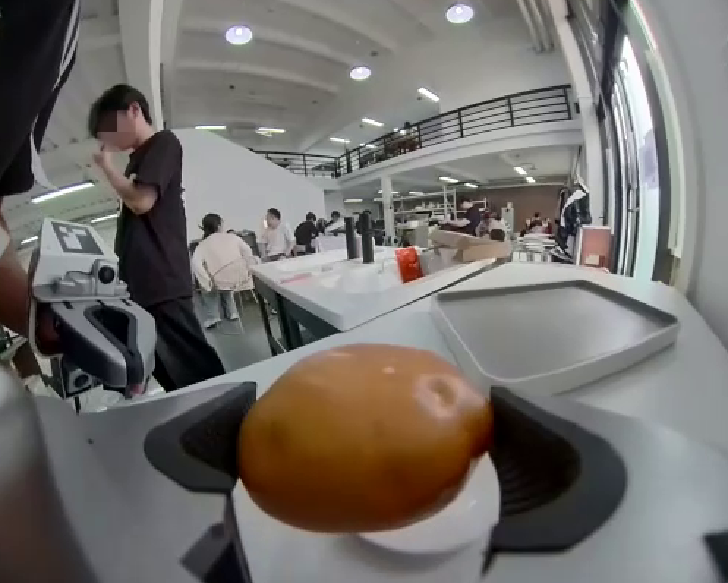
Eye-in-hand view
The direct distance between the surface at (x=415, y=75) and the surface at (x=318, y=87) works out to 2.74 m.
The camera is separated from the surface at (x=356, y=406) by 0.07 m.
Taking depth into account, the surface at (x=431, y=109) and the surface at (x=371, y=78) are 1.94 m apart.
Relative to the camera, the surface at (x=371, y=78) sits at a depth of 4.50 m.
